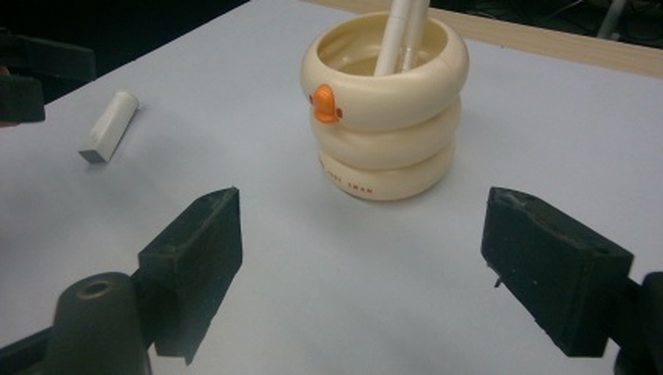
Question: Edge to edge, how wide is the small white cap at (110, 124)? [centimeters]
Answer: 2.7 centimeters

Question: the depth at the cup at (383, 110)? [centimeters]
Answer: Depth: 17.6 centimeters.

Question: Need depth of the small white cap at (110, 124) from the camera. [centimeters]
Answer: Around 32.9 centimeters.

